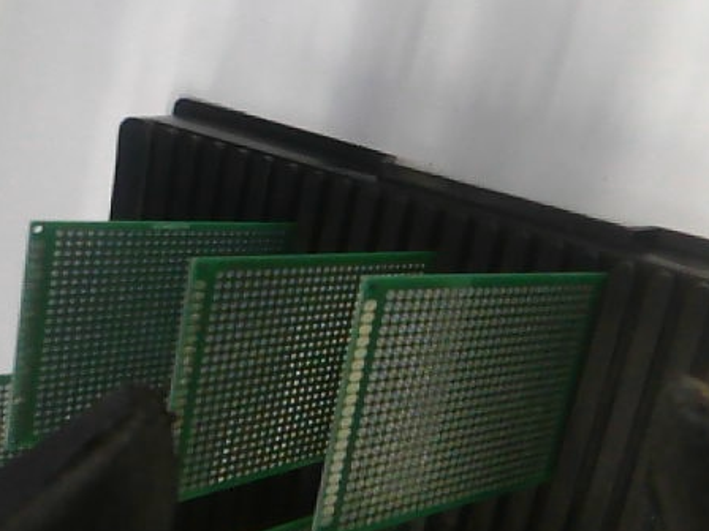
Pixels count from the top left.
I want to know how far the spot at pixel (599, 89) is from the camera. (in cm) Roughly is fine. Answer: About 23 cm.
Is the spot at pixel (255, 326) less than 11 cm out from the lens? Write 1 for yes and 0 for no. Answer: 0
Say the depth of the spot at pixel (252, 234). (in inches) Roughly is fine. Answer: About 9 in.
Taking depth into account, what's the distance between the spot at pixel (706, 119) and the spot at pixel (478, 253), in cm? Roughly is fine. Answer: About 8 cm.
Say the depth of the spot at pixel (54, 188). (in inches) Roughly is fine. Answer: About 12 in.
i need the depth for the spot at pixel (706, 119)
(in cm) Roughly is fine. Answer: About 22 cm.
